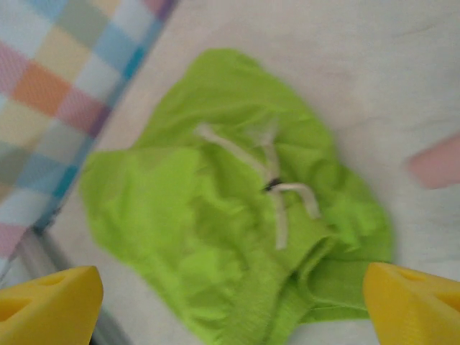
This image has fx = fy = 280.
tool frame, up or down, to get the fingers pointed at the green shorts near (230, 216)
down

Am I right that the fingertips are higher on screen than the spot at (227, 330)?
yes

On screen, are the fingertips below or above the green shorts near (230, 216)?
below

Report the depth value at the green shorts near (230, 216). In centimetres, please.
34.6

